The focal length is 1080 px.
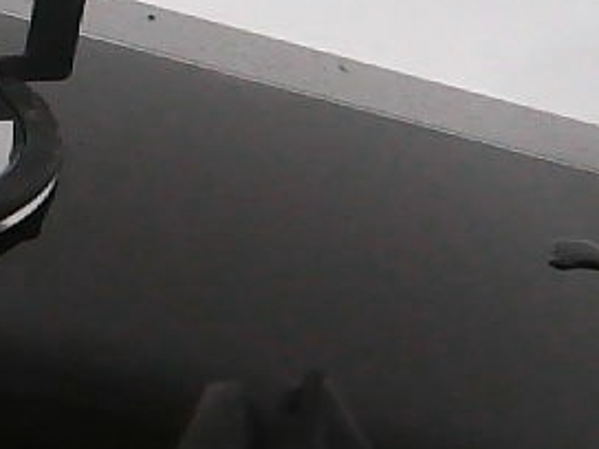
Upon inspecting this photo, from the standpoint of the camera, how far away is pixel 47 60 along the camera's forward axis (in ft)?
1.25

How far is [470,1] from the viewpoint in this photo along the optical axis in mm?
559

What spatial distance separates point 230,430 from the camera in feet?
0.33

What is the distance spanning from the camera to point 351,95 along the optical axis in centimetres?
51.6

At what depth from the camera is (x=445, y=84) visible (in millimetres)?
577
